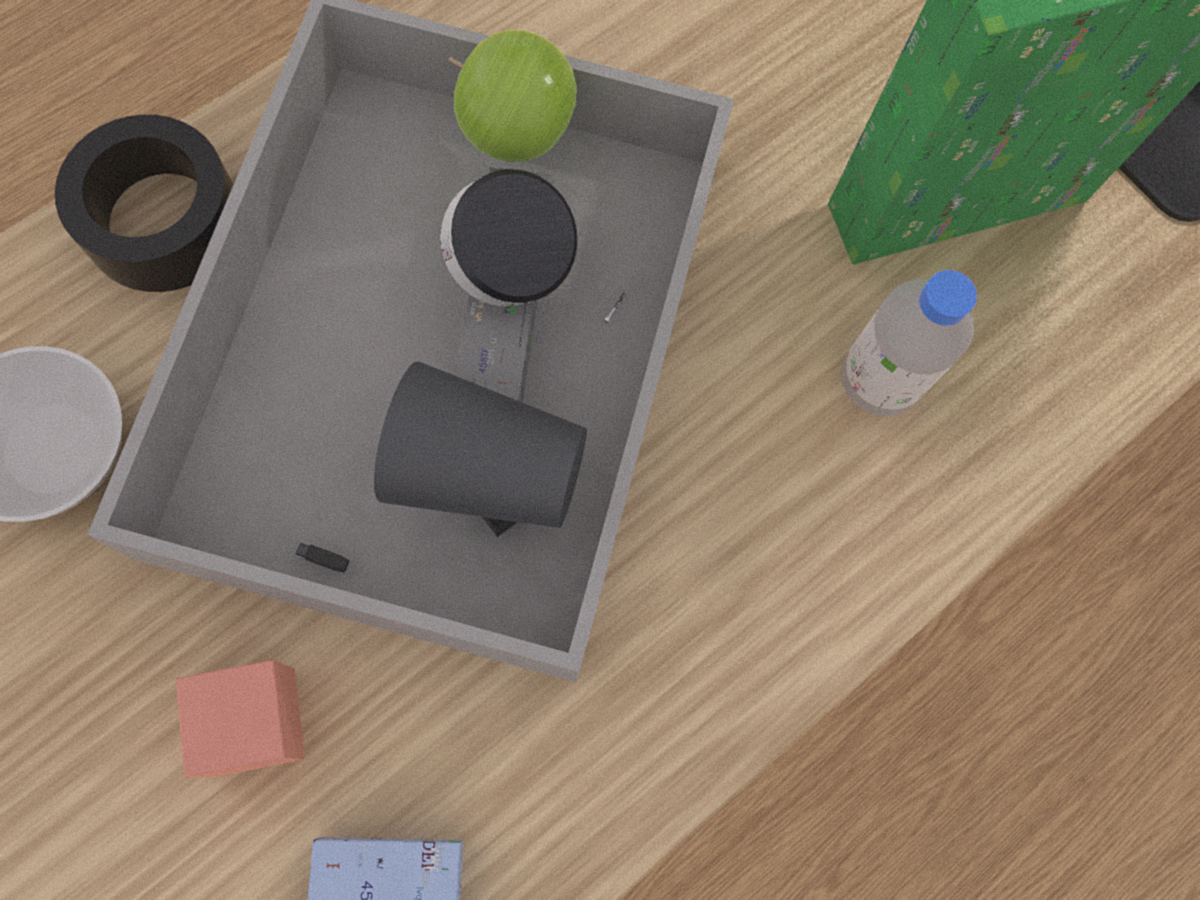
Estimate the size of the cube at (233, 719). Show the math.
Real span ≈ 6.9 cm
Edge pixels: (180, 726), (299, 711)
Span in the image = √((299 - 180)² + (726 - 711)²) = 120 px
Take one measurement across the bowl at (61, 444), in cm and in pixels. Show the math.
Real span ≈ 10.6 cm
Edge pixels: (61, 349), (61, 512)
Span in the image = 512 - 349 = 163 px
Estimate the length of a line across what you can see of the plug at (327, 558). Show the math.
Real span ≈ 3.5 cm
Edge pixels: (297, 548), (347, 566)
Span in the image = √((347 - 297)² + (566 - 548)²) = 53 px
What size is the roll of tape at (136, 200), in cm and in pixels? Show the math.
Real span ≈ 11.8 cm
Edge pixels: (106, 274), (171, 117)
Span in the image = √((171 - 106)² + (274 - 117)²) = 170 px
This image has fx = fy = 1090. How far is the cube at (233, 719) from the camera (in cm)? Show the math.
Depth = focal length · real span / span in the image = 1090 · 6.9 / 120 = 62.7 cm
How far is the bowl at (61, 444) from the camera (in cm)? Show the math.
Depth = focal length · real span / span in the image = 1090 · 10.6 / 163 = 70.9 cm
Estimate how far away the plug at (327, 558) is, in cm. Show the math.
Depth = focal length · real span / span in the image = 1090 · 3.5 / 53 = 72.0 cm
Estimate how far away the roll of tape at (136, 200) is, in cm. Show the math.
Depth = focal length · real span / span in the image = 1090 · 11.8 / 170 = 75.7 cm
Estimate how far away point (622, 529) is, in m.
0.73
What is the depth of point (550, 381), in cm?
75.9
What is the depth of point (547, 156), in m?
0.81
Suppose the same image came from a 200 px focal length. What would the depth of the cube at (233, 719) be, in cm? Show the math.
Depth = focal length · real span / span in the image = 200 · 6.9 / 120 = 11.5 cm
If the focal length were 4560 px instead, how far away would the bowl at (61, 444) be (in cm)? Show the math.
Depth = focal length · real span / span in the image = 4560 · 10.6 / 163 = 296.5 cm
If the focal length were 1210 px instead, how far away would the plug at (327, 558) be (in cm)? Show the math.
Depth = focal length · real span / span in the image = 1210 · 3.5 / 53 = 79.9 cm
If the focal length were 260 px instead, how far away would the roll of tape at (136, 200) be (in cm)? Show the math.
Depth = focal length · real span / span in the image = 260 · 11.8 / 170 = 18.0 cm
